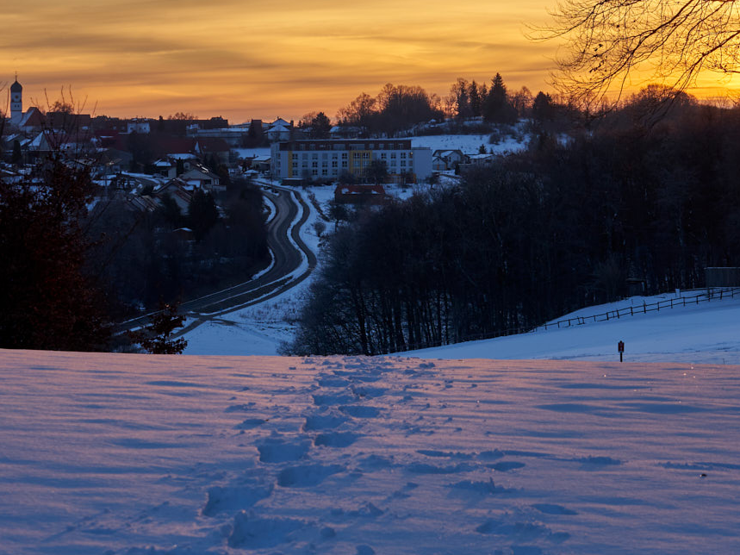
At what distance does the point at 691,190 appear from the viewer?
69.2 metres

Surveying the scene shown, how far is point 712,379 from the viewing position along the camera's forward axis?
27.9 ft

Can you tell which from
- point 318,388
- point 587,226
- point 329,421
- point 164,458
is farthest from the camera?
point 587,226

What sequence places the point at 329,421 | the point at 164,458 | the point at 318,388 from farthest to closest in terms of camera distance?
the point at 318,388 > the point at 329,421 > the point at 164,458

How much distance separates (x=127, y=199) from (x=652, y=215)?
50637 millimetres

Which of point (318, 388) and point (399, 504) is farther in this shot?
point (318, 388)

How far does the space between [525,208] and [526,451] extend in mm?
65957

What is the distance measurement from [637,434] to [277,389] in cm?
279

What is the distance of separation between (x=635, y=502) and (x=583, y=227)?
227ft

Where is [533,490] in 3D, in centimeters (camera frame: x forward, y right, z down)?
(455, 74, 97)

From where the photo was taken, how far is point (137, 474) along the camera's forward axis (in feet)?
15.3

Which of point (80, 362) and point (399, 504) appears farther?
point (80, 362)

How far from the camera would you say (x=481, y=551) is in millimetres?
3760

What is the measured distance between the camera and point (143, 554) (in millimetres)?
3623

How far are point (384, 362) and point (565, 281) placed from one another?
63308mm

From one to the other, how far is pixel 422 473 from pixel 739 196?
6596cm

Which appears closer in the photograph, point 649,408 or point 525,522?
point 525,522

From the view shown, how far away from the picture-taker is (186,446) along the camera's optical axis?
17.1 ft

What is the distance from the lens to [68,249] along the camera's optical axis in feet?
54.4

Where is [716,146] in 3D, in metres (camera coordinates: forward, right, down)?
(70.22, 24.46, -9.23)

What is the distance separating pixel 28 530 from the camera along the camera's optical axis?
3817 mm

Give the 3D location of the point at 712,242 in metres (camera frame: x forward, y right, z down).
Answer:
(70.73, 24.28, -2.49)

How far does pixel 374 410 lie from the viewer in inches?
262
